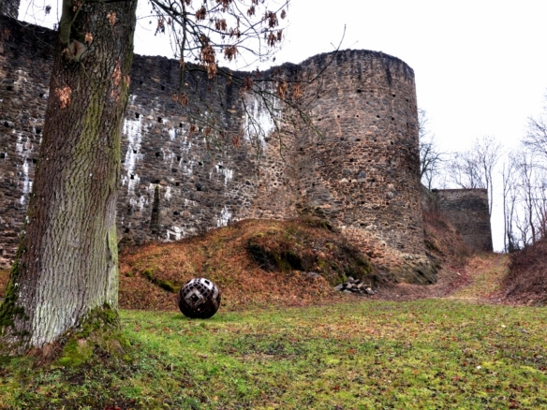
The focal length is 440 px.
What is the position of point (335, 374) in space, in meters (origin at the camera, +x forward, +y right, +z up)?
(5.14, 0.73, -2.00)

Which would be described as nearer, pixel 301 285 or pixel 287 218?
pixel 301 285

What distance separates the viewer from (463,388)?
468 cm

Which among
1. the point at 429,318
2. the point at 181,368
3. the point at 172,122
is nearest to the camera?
the point at 181,368

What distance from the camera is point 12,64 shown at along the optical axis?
1398 cm

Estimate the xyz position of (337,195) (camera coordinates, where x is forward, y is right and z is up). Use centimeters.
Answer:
(1771, 260, 40)

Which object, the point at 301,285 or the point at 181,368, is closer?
the point at 181,368

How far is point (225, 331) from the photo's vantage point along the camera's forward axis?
729 centimetres

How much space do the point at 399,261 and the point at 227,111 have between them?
9.17 m

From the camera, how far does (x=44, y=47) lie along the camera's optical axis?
14626mm

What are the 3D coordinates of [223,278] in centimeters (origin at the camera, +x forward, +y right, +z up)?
(1274, -147, -215)

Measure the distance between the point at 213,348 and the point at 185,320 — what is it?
242 cm

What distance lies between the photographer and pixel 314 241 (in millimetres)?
15336

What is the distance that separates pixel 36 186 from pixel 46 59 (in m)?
12.0

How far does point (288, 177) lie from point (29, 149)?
9730mm

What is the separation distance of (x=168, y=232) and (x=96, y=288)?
36.9 feet

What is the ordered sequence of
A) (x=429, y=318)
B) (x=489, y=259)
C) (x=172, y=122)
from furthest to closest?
(x=489, y=259)
(x=172, y=122)
(x=429, y=318)

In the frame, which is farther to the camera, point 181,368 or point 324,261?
point 324,261

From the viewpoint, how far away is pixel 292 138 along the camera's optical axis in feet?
63.6

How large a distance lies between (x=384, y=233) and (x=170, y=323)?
36.8ft

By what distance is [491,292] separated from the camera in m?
14.3

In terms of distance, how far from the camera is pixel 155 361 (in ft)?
15.0

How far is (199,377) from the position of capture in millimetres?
4512
